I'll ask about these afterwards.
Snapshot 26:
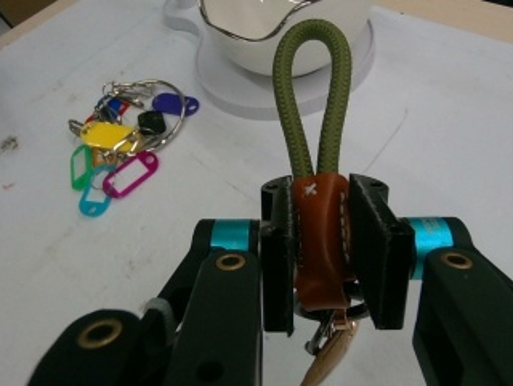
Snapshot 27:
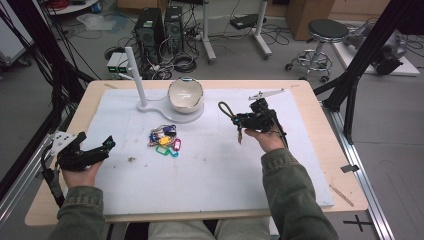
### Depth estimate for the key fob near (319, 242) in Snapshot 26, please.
8.9 cm.

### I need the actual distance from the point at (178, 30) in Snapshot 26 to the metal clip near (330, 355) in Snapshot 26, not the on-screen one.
38.7 cm.

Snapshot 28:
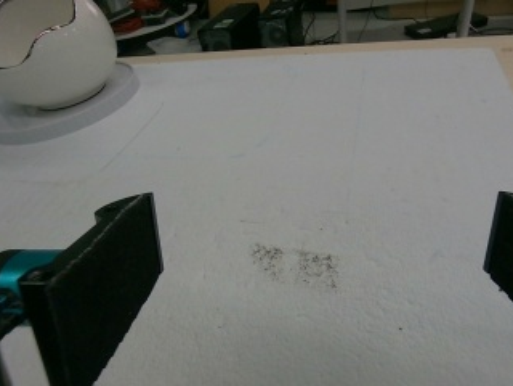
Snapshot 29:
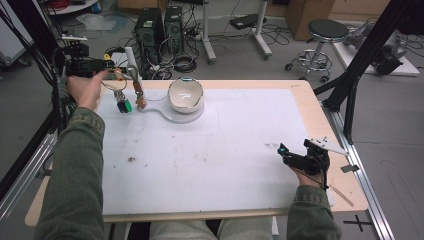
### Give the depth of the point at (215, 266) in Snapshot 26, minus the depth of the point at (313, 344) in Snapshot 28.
-8.9 cm.

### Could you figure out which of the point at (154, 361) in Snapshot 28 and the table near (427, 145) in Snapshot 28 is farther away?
The table near (427, 145) in Snapshot 28.

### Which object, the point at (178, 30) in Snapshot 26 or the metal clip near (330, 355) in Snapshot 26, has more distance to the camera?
The point at (178, 30) in Snapshot 26.

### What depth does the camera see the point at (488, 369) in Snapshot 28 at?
13.6 cm.

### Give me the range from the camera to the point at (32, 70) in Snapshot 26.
41.7 cm.

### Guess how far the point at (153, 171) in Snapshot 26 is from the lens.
28.8 cm.

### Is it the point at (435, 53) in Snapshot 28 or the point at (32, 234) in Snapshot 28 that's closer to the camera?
The point at (32, 234) in Snapshot 28.

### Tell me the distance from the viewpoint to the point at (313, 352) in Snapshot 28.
15.6 cm.

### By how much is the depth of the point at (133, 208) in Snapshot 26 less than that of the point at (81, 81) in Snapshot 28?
8.5 cm.

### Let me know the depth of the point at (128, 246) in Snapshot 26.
25.8 cm.

